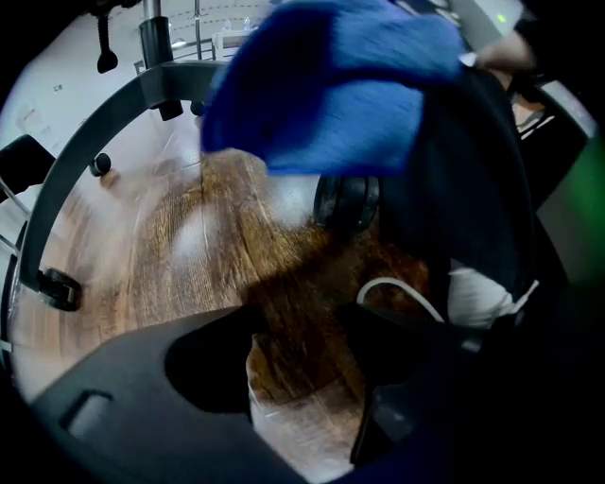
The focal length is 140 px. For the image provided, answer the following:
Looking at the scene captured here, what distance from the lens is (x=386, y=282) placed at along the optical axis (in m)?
0.123

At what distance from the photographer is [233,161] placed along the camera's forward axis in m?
0.194

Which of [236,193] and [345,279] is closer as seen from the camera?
[345,279]

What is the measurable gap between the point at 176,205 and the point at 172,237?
4.9 centimetres

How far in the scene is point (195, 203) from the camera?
14.7cm

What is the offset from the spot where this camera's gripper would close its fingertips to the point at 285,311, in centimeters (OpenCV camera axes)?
(-1.9, 0.5, -0.4)

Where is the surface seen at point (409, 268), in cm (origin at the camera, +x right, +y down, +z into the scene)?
(12.4, 3.5, 13.8)

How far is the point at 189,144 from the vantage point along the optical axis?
22.0cm

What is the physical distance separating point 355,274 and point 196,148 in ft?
1.099

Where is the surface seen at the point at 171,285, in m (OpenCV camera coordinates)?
(-0.117, 0.043, 0.101)

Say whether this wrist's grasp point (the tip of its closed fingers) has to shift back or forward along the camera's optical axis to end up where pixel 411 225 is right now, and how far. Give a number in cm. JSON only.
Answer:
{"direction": "forward", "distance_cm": 2.1}

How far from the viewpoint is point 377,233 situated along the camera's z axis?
157 millimetres

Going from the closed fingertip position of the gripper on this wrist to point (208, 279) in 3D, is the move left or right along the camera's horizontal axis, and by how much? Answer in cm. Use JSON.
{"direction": "left", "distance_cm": 8.8}

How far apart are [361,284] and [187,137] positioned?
43.6cm

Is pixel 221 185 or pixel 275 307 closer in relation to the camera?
pixel 275 307

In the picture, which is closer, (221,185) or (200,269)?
(200,269)

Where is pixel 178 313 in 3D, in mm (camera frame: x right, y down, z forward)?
(-104, 64, 91)

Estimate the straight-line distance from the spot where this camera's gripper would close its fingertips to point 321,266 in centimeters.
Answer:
3.6

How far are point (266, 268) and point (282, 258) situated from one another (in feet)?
0.056

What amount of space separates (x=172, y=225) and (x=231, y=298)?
0.111 meters

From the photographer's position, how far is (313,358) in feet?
0.295

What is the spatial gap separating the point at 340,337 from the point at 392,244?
0.387ft

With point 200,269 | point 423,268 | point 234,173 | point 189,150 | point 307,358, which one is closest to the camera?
point 307,358

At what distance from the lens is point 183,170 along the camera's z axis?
17.7cm

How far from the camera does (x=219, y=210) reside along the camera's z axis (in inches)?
5.77

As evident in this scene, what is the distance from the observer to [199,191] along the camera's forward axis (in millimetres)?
157

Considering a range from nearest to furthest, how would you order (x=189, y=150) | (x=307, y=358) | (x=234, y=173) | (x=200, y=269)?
(x=307, y=358), (x=200, y=269), (x=234, y=173), (x=189, y=150)
